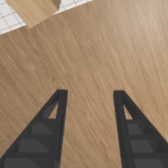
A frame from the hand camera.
I'd like the distance from the camera to the spot at pixel (x=120, y=14).
=> Approximately 4.2 feet.
Which one is closer up, the spot at pixel (x=62, y=4) or the spot at pixel (x=107, y=118)?
=> The spot at pixel (x=62, y=4).
Tell me how far it is between the spot at pixel (x=106, y=81) and the spot at pixel (x=120, y=14).
=> Approximately 1.6 feet.
Estimate depth: the spot at pixel (x=87, y=125).
=> Approximately 6.2 feet.
Tell me how far into the scene the spot at pixel (x=106, y=81) sits, measured from the camera.
=> Approximately 5.2 feet.
Work out how far the spot at pixel (x=87, y=125) is from the spot at pixel (x=107, y=118).
=> Approximately 0.5 feet.
